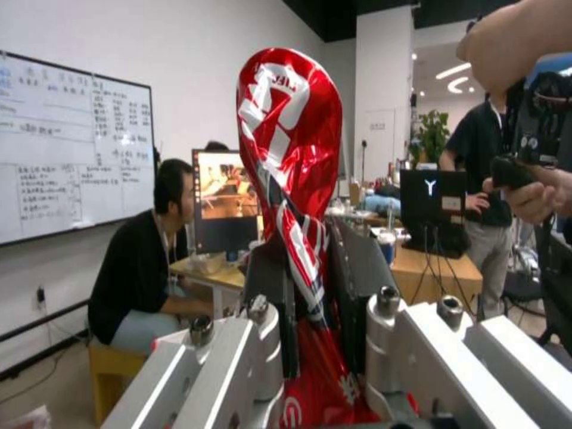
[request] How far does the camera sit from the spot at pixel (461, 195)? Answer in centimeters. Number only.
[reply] 147.5
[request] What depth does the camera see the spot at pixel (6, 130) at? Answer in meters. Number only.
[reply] 1.737
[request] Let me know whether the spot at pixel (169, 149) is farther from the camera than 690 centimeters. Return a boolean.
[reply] false
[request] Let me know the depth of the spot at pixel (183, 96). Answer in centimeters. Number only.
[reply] 302.4
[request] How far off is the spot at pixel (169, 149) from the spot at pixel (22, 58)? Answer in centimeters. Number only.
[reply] 122.4
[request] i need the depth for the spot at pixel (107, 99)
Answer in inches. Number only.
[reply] 88.5
